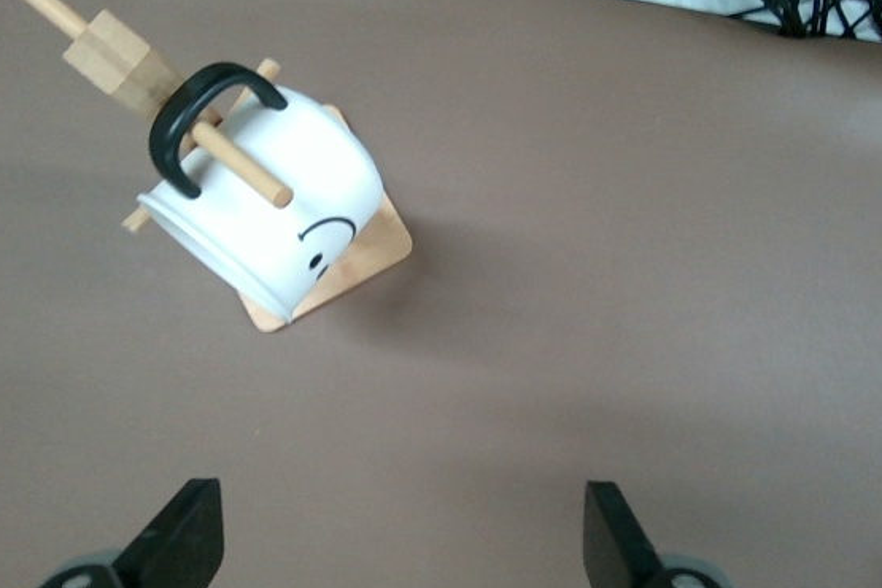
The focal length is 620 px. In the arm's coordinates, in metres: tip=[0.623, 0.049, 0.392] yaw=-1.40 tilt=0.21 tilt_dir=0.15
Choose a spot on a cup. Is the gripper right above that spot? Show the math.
Cup: at (272, 251)
Where the gripper would land: (430, 403)
Error right in the image ≈ -0.065 m
Error up in the image ≈ 0.090 m
Image right, in the arm's axes = (cos(yaw), sin(yaw)) = (cos(-1.40), sin(-1.40)) = (0.170, -0.985)
Image up, in the arm's axes = (-sin(yaw), cos(yaw)) = (0.985, 0.170)
Move = error right * image right + error up * image up = -0.065 * (0.170, -0.985) + 0.090 * (0.985, 0.170) = (0.078, 0.079) m
Goal = tip + move = (0.623, 0.049) + (0.078, 0.079) = (0.701, 0.128) m
Length of the move = sqrt(0.078^2 + 0.079^2) = 0.111 m
Lined up (within 0.02 m)? 0.111 >= 0.02, so no
